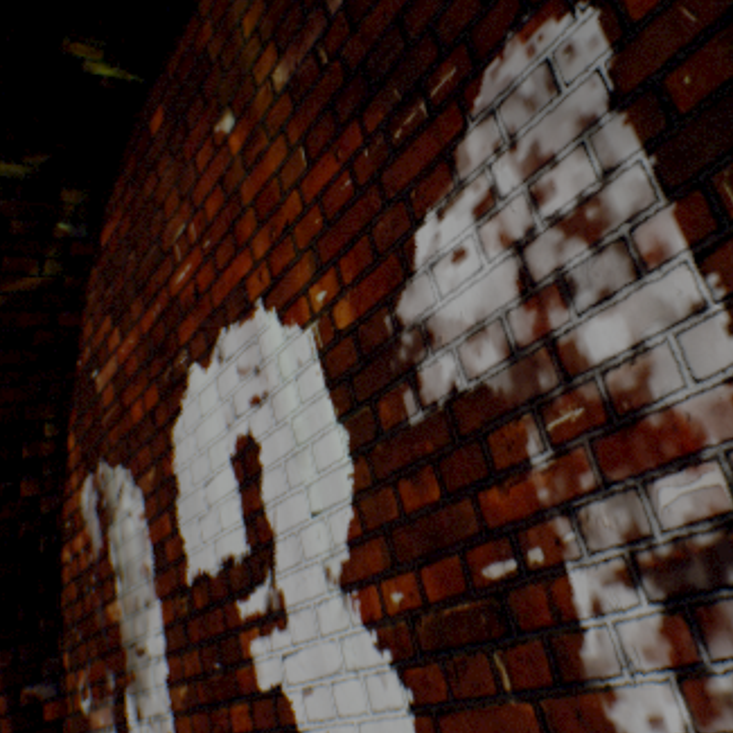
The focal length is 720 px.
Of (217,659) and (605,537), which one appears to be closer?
(605,537)

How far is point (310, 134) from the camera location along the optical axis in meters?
1.88

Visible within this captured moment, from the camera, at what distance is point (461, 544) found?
1.49 m

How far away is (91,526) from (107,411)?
0.56 meters

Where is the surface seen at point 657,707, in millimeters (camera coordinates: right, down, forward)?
(452, 516, 1127)

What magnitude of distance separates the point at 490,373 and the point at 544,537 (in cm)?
31

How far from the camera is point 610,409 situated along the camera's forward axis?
1.15m

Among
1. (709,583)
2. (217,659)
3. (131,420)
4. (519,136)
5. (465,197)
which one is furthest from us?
(131,420)

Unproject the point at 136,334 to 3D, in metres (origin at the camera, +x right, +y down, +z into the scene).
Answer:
(-0.87, -0.15, 3.03)

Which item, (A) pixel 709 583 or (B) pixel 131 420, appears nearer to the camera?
(A) pixel 709 583

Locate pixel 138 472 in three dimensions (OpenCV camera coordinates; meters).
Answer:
(-0.84, 0.38, 3.04)

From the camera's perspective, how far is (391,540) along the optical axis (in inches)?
66.3

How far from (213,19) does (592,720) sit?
2.23 metres

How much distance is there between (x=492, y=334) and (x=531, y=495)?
30cm

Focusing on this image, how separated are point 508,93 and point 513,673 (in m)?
1.08

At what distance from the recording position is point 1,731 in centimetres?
383

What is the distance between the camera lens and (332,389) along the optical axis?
185 centimetres

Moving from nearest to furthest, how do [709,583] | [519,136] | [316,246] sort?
[709,583] → [519,136] → [316,246]

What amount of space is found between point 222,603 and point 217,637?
0.12m

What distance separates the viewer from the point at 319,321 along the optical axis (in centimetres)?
189

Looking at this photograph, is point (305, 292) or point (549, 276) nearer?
point (549, 276)

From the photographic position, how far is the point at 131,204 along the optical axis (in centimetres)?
304

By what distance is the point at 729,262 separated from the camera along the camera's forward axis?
95 cm
